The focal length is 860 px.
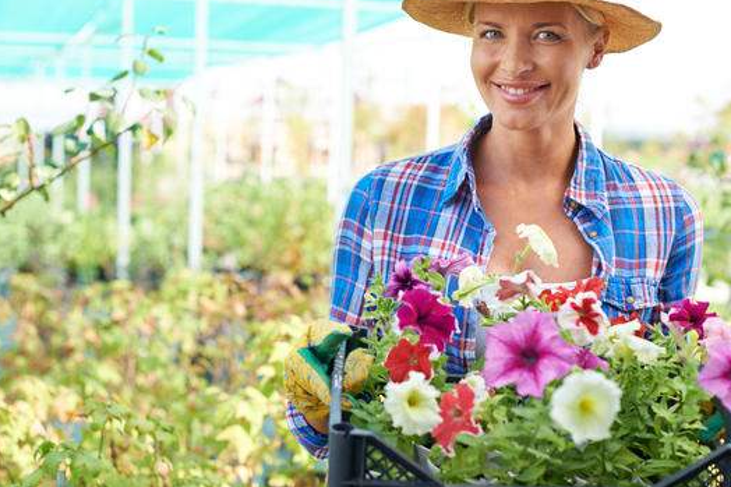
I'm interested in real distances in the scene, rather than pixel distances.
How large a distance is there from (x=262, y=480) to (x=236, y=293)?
947mm

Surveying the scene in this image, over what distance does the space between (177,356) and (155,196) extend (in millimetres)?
7855

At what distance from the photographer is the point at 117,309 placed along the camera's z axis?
4.09 metres

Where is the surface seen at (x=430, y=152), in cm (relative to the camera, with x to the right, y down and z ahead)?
(12, -17, 160)

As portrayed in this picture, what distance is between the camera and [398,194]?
1.52m

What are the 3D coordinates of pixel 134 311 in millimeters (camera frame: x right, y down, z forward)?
(-1091, 323, 4066)

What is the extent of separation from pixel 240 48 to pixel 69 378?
313 inches

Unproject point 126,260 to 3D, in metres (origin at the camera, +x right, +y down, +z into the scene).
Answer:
(-2.02, 0.14, 7.25)

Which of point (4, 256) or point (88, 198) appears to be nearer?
point (4, 256)

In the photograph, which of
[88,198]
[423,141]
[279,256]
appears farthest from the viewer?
[423,141]

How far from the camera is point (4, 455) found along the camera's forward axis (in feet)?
7.95

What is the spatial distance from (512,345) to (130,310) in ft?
11.6

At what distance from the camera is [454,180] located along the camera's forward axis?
4.94 ft

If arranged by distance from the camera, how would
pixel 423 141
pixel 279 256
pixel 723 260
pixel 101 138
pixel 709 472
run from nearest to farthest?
pixel 709 472 < pixel 101 138 < pixel 723 260 < pixel 279 256 < pixel 423 141

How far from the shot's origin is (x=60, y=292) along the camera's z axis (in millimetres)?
5764

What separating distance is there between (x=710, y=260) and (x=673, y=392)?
3519mm

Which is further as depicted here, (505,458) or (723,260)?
(723,260)

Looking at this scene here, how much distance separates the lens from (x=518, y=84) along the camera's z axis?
132 centimetres

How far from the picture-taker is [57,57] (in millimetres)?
12963

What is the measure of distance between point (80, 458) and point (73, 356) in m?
2.56

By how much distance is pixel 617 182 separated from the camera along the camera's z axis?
1.54 m

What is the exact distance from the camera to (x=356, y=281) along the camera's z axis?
1.49 meters

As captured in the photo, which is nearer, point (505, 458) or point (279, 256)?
point (505, 458)
